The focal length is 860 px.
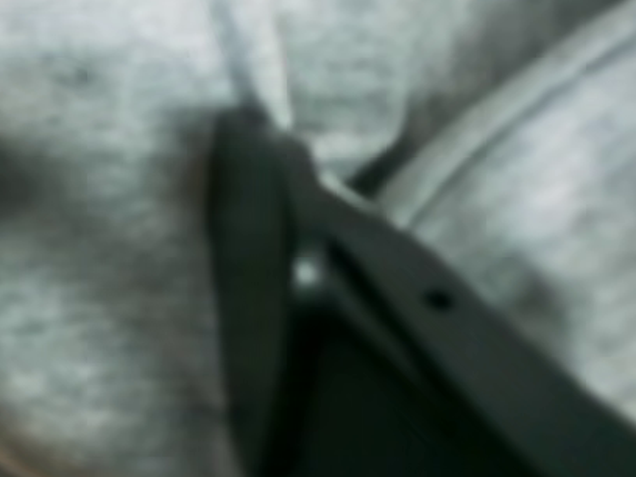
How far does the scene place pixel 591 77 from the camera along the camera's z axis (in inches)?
4.50

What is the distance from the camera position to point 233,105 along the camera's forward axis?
4.45 inches

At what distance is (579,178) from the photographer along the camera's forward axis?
11.4 centimetres

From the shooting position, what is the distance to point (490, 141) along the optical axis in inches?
4.46

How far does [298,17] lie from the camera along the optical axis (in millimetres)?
114

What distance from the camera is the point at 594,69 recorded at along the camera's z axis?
4.50 inches

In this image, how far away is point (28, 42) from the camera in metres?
0.11
